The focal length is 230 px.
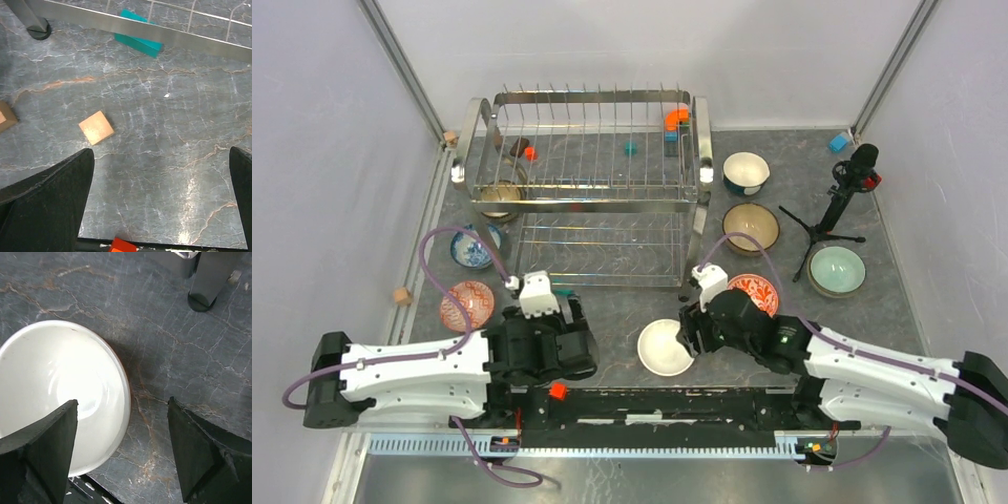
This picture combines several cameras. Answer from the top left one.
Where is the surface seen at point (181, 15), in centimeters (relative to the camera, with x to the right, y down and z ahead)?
(6.4, -12.6, 26.1)

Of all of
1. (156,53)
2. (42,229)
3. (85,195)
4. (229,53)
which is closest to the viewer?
(42,229)

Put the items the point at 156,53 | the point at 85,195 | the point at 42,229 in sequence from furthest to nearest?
the point at 156,53 > the point at 85,195 > the point at 42,229

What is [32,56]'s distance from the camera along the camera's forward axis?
0.261m

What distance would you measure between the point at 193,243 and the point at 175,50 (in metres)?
0.215

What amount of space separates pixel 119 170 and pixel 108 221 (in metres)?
0.054

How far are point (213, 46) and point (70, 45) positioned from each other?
0.151 m

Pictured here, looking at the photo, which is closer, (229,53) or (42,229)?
(42,229)

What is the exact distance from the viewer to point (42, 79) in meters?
0.259

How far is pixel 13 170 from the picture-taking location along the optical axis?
0.836 feet

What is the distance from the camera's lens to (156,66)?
0.847 ft

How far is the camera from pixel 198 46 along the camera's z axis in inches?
7.86

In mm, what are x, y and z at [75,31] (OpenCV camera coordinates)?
(-53, -101, 262)

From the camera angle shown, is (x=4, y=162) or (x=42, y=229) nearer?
(x=42, y=229)

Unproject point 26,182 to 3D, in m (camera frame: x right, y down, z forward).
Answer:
(-0.039, 0.022, 0.100)

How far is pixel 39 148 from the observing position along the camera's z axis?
0.839 ft

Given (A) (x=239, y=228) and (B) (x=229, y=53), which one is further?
(A) (x=239, y=228)

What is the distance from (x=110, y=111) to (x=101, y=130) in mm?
33

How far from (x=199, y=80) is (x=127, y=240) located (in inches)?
7.51

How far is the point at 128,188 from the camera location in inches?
9.90

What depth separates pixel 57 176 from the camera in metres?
0.105

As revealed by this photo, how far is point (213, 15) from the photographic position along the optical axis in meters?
0.260
